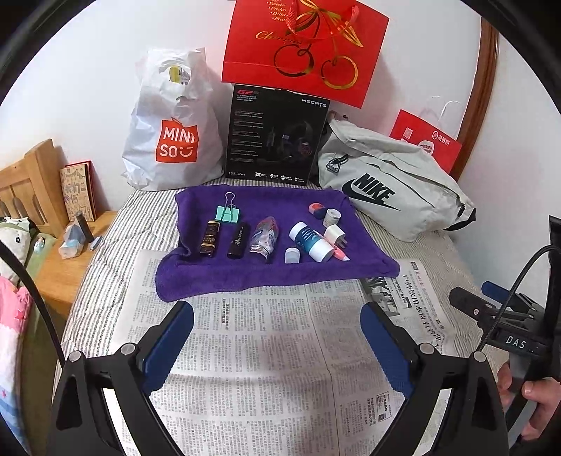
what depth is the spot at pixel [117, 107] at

39.2cm.

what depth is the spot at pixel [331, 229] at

38.7cm.

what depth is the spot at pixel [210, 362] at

21.8cm.

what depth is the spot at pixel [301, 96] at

37.6cm.

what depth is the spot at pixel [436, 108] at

44.9cm.

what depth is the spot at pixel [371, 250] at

36.2cm.

